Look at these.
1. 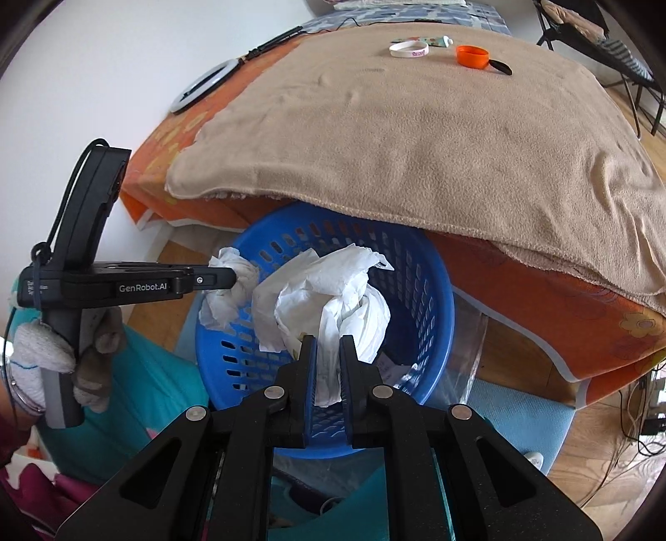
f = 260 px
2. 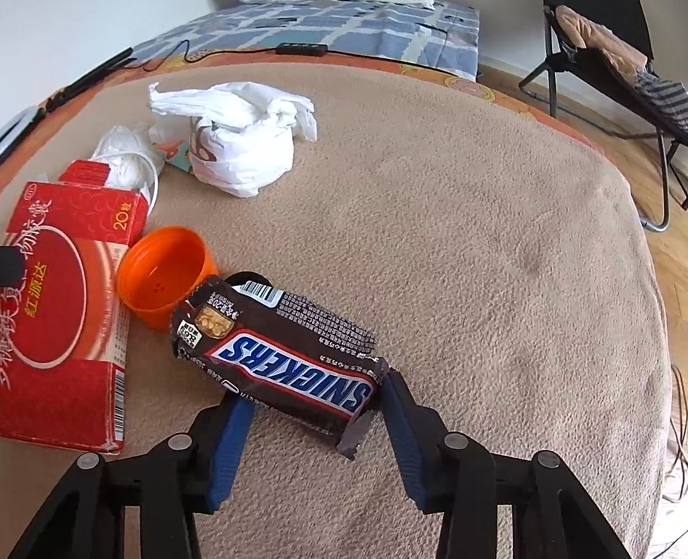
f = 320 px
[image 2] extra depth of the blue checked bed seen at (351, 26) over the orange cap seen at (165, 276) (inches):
14
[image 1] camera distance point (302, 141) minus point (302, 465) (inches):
-5
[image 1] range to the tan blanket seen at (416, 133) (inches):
7
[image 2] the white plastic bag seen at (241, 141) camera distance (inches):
5
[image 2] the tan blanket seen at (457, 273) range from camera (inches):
6
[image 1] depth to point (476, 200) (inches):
6
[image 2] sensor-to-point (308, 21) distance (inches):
21
